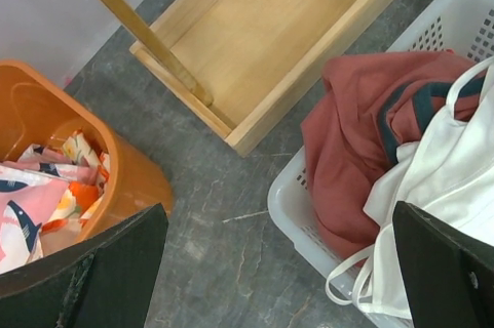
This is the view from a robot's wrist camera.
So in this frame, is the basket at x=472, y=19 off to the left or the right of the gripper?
Right.
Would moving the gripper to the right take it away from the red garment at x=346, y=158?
No.
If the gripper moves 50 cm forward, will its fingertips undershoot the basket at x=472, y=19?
No.
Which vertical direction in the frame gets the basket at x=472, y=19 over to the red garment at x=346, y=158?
Down.
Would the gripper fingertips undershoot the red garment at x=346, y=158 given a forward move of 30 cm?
No.
